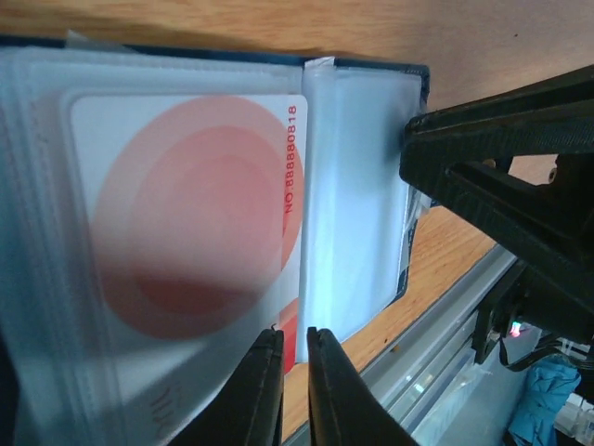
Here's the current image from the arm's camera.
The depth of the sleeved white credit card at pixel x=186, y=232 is 7 centimeters.
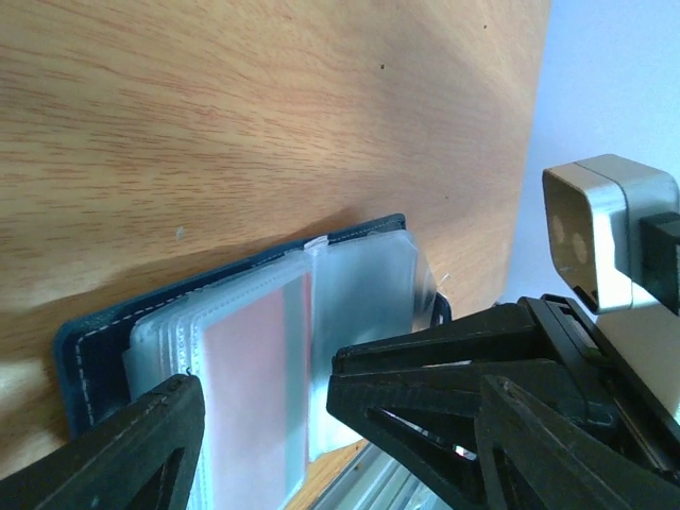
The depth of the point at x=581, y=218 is 12 centimeters.
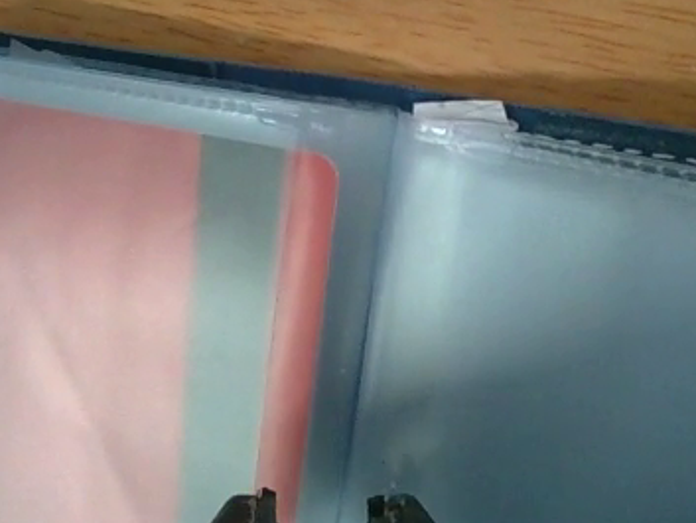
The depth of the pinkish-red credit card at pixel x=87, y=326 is 10 centimeters.
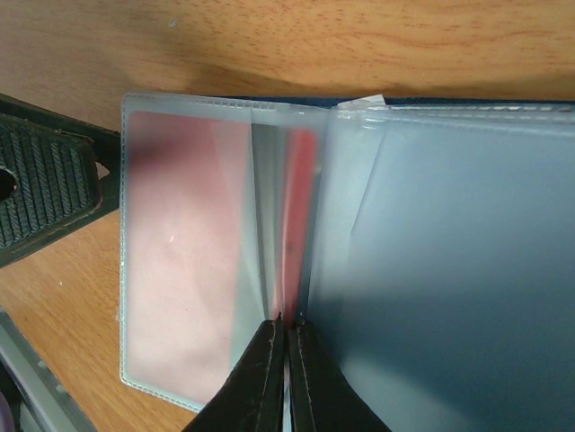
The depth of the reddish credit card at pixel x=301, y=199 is 9 centimeters.
